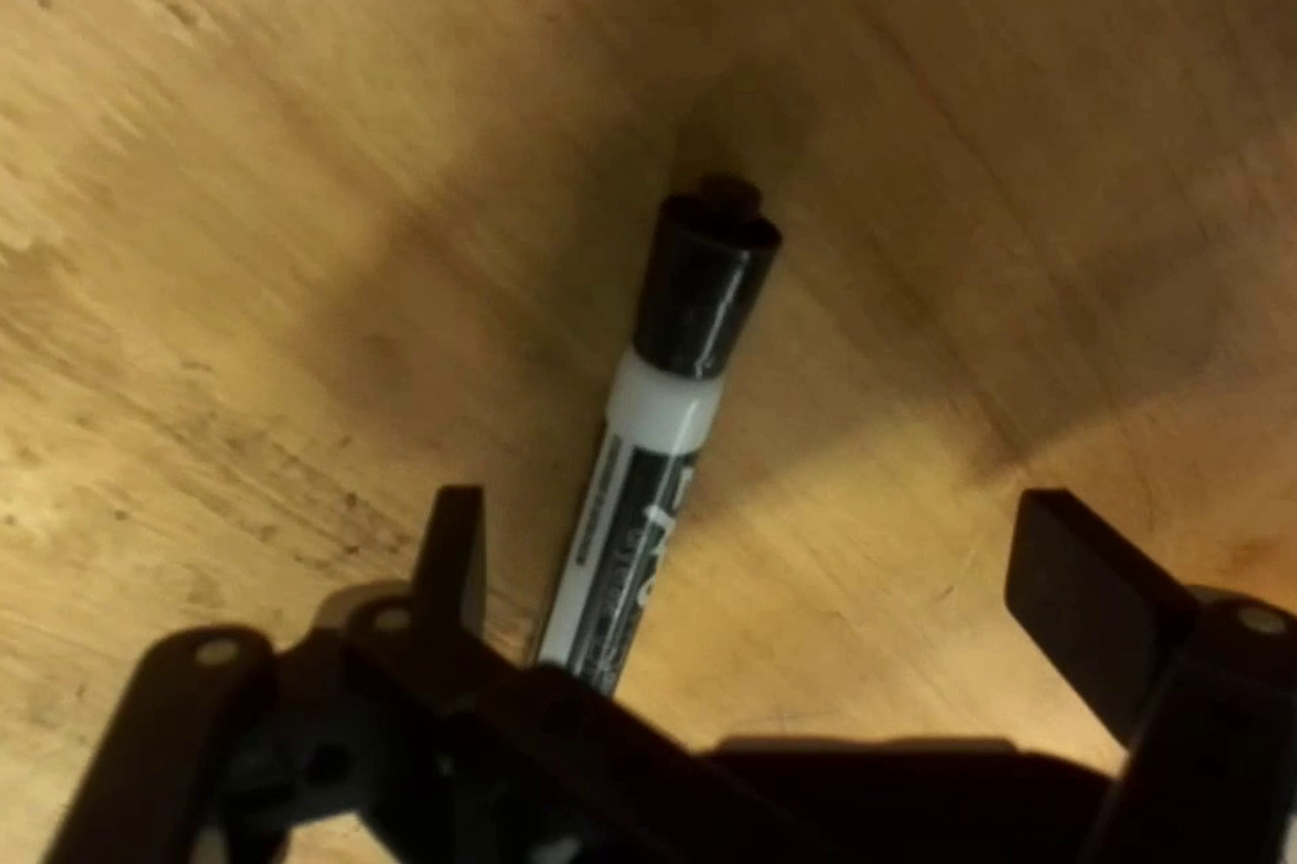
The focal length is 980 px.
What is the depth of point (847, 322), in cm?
16.5
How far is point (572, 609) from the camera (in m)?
0.17
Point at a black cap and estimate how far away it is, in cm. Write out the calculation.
Location: (714, 242)
Opposite edges: (681, 374), (733, 177)
Size in pixels = √((733 - 681)² + (374 - 177)²) = 204 px
Actual size ≈ 3.0 cm
Depth = focal length · actual size / size in pixels = 980 · 3.0 / 204 = 14.4 cm
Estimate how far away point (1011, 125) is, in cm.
14.8
